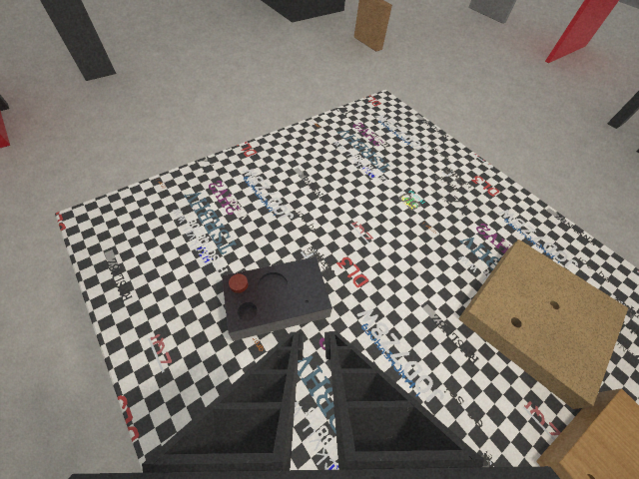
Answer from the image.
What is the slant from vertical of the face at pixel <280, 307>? approximately 90 degrees
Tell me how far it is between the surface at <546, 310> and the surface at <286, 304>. approximately 12.6 inches
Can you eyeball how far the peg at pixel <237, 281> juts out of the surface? approximately 0.3 inches
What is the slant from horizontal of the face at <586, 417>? approximately 90 degrees
